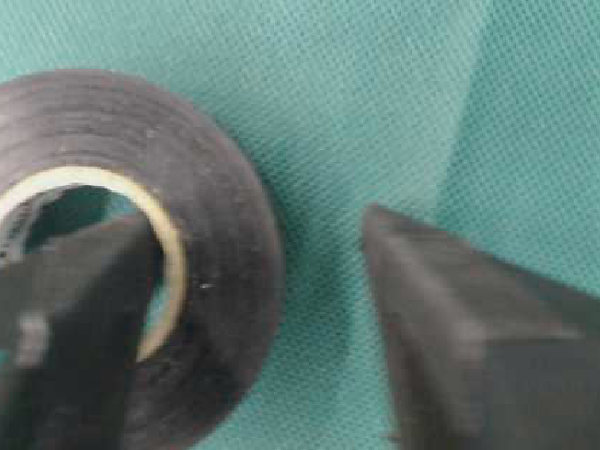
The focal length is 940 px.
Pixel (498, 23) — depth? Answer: Approximately 17.4 cm
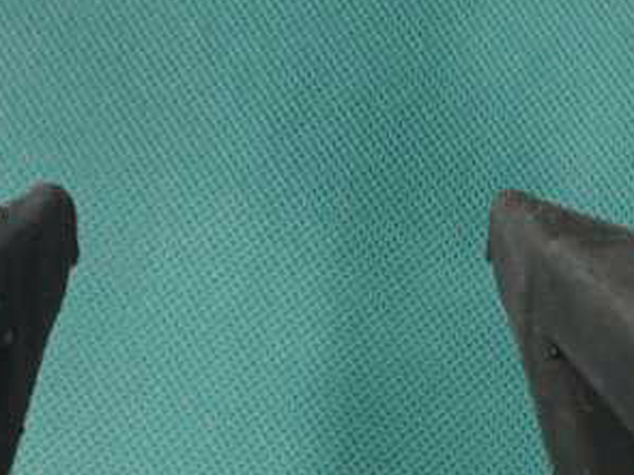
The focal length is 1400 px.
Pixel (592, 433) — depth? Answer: Approximately 12.9 cm
